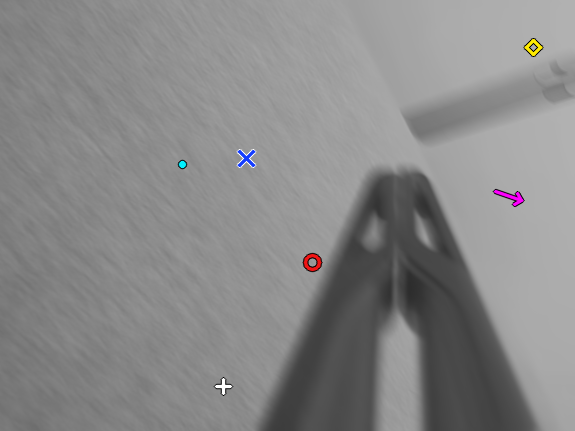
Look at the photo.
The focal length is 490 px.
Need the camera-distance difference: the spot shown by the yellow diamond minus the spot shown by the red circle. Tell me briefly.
I'd say 38.2 centimeters.
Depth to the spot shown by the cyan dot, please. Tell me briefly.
20.8 centimeters, roughly.
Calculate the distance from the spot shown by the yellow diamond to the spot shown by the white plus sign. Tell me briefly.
65.9 centimeters
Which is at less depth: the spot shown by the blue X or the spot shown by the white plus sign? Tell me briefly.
I'd say the spot shown by the white plus sign.
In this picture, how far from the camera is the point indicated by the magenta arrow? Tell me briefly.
That's 81.8 centimeters.
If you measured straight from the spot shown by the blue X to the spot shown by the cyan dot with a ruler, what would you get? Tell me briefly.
Best guess: 3.8 centimeters.
